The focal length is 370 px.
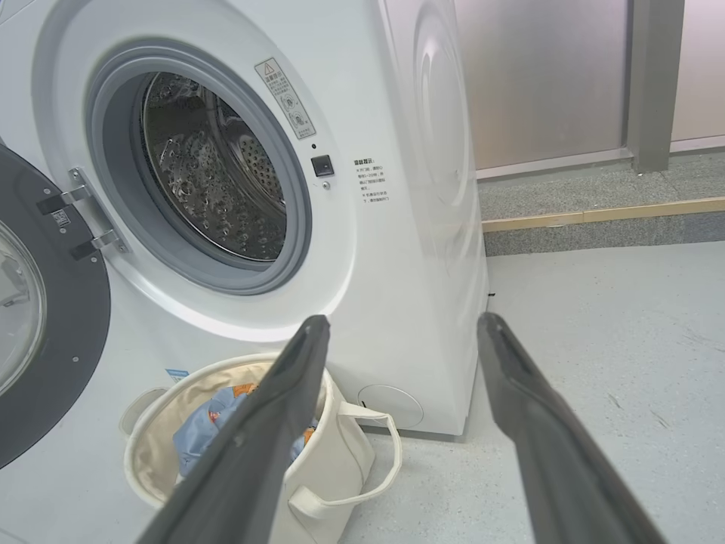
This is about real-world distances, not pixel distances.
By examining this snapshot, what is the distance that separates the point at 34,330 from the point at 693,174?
4.890ft

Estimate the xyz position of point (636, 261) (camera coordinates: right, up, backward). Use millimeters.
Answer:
(706, 26, -886)

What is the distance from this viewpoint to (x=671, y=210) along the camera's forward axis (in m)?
0.866

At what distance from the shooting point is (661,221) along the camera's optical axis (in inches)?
34.87

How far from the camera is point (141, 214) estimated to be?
24.12 inches

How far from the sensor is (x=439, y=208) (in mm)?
507

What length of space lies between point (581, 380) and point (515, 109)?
937 millimetres

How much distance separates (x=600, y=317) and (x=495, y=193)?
587 millimetres

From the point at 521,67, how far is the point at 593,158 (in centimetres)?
37.9

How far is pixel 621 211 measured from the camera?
0.913 m

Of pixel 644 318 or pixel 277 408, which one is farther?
pixel 644 318

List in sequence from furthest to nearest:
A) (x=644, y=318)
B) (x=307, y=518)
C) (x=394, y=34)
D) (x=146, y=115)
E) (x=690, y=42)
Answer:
(x=690, y=42) → (x=644, y=318) → (x=146, y=115) → (x=307, y=518) → (x=394, y=34)

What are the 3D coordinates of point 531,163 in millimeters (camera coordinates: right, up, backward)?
(584, 377, -1235)

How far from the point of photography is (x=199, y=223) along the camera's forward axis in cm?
67.3

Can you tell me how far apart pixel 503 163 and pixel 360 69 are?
1101mm

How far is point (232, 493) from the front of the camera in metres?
0.063

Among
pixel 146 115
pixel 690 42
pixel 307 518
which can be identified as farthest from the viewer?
pixel 690 42

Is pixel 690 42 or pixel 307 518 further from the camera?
pixel 690 42

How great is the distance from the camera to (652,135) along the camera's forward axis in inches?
38.97

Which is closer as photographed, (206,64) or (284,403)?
(284,403)

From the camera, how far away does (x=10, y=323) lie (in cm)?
52.9

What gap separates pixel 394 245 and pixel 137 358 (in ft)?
2.011

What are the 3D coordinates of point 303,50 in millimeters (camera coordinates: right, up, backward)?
(-56, 212, -360)
